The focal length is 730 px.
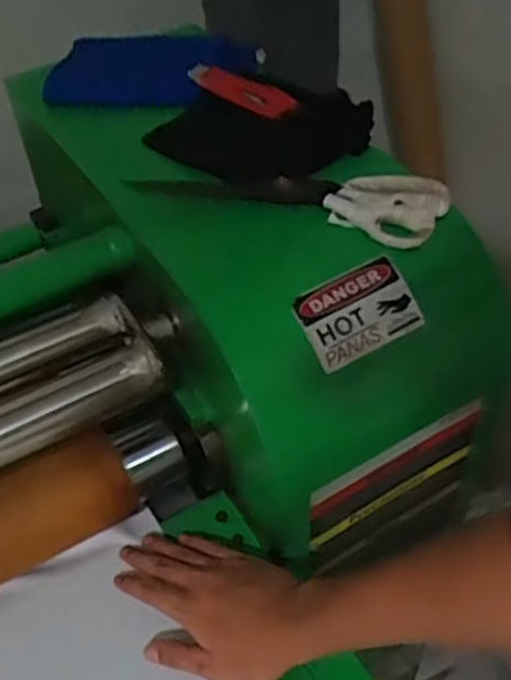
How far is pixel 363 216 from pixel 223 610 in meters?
0.358

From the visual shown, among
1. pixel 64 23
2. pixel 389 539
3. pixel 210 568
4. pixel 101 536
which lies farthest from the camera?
pixel 64 23

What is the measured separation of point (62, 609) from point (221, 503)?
0.178 meters

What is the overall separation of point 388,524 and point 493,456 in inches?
33.14

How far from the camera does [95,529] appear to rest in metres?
0.690

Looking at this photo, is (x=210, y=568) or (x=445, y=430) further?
(x=445, y=430)

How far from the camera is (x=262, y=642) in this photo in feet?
1.849

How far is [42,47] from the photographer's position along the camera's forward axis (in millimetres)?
1349

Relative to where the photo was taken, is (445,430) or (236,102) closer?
(445,430)

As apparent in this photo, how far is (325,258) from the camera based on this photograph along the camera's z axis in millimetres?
689

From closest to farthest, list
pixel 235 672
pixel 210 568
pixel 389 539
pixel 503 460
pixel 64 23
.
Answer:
pixel 235 672, pixel 210 568, pixel 389 539, pixel 64 23, pixel 503 460

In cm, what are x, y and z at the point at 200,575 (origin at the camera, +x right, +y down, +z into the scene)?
(-4.8, 20.2, 62.9)

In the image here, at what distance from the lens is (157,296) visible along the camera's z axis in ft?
2.251

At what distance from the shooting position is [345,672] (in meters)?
0.618

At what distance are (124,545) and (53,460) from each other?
11.2 cm

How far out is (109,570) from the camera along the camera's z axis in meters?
0.682

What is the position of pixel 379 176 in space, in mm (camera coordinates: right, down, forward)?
(118, -155, 694)

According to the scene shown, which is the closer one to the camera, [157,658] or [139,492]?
[157,658]

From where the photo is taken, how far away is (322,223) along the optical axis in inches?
26.54

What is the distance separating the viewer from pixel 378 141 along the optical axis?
6.610 ft

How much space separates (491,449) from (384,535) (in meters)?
0.813

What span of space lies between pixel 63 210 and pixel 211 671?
60.4 centimetres

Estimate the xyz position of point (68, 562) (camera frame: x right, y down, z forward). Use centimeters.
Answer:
(-17.8, 21.1, 69.5)
